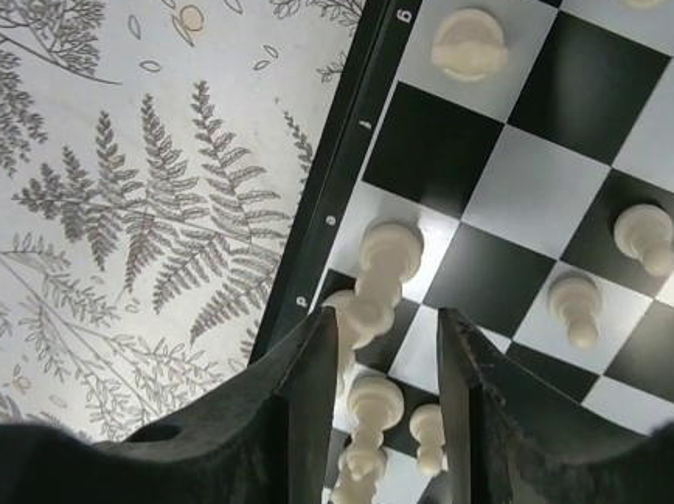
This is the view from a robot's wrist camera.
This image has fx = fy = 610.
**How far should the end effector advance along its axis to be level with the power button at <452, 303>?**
I don't see the power button anywhere in the frame.

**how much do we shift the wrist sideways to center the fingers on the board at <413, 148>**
0.9 cm to the right.

